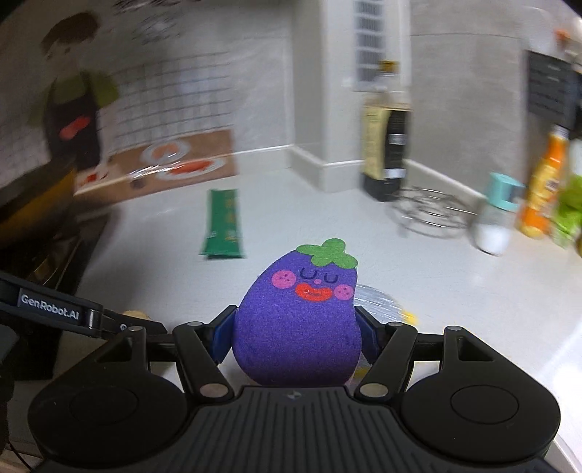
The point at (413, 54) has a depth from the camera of 416 millimeters.
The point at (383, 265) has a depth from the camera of 337 millimeters.
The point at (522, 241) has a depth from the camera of 369 millimeters.
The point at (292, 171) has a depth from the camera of 651 millimeters.
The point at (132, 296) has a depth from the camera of 297 millimeters.
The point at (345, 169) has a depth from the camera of 521 millimeters.
